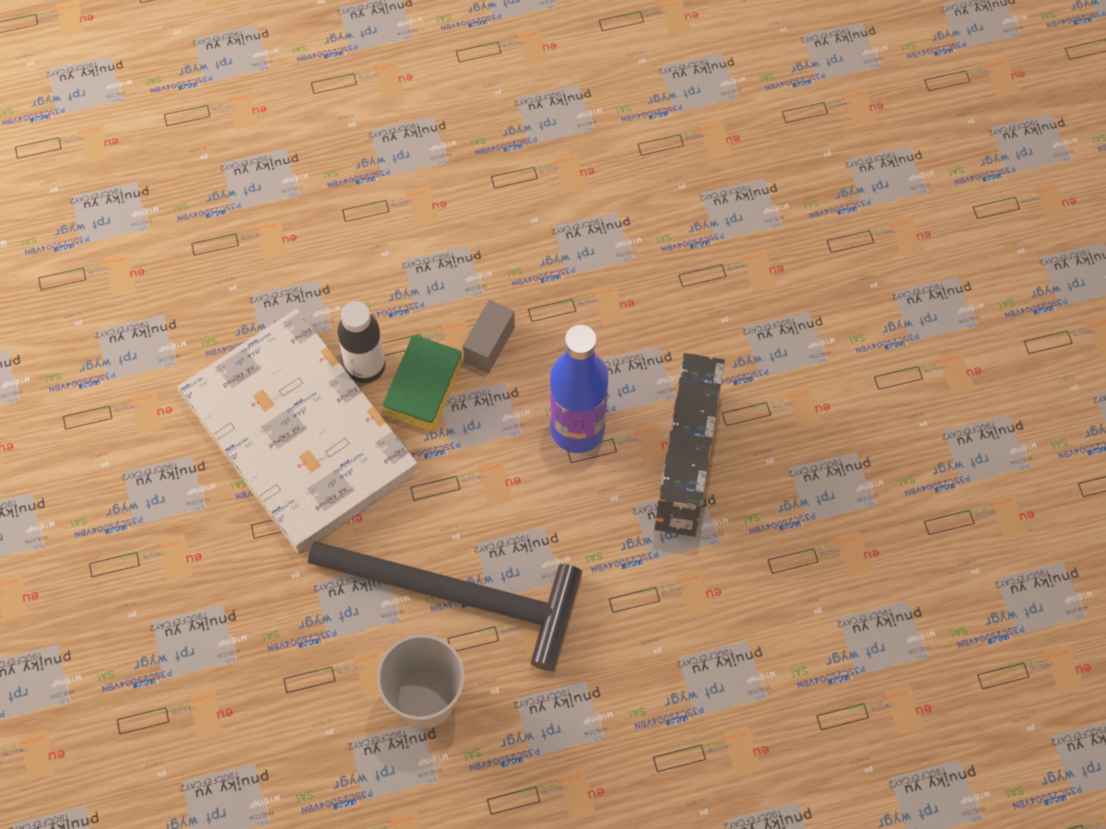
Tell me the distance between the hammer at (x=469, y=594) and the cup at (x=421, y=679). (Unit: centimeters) 10 centimeters
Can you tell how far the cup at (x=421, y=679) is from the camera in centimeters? 213 centimeters
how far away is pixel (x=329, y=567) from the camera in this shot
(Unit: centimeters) 216 centimeters
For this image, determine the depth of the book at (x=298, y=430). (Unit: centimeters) 221 centimeters
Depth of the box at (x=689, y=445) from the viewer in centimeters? 213 centimeters
